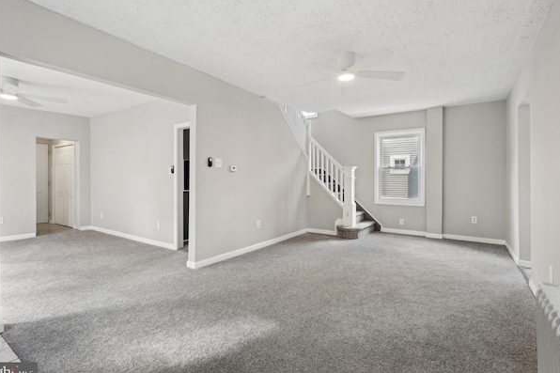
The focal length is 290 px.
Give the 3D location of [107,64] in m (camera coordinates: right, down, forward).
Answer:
(-1.71, -1.21, 2.79)

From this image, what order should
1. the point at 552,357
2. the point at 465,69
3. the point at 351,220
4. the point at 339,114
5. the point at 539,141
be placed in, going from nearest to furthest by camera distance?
the point at 552,357, the point at 539,141, the point at 465,69, the point at 351,220, the point at 339,114

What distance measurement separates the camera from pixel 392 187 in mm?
6503

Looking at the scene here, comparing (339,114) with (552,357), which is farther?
(339,114)

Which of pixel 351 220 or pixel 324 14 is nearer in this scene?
pixel 324 14

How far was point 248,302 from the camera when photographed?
2.78 metres

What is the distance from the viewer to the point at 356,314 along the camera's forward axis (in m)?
2.54

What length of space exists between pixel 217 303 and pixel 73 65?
256cm

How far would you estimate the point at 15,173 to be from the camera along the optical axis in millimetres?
5602

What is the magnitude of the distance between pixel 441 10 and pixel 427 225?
14.6 feet

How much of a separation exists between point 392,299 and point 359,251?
6.19 ft

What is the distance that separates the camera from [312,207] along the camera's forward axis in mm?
6352

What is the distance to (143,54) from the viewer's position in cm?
311

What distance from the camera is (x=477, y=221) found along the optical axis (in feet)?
18.2

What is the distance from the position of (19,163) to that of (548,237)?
324 inches

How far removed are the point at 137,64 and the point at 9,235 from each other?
496cm

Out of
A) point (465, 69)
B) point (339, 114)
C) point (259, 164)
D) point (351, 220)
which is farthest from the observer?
point (339, 114)

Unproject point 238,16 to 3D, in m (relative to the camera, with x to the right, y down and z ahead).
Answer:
(-0.37, -1.52, 2.54)

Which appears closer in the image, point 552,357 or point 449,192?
point 552,357

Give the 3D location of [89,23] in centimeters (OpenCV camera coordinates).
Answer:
(-178, -152, 262)

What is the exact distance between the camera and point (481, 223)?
18.1 ft

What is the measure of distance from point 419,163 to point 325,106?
2367 mm

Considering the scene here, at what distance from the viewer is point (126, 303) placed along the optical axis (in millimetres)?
2718
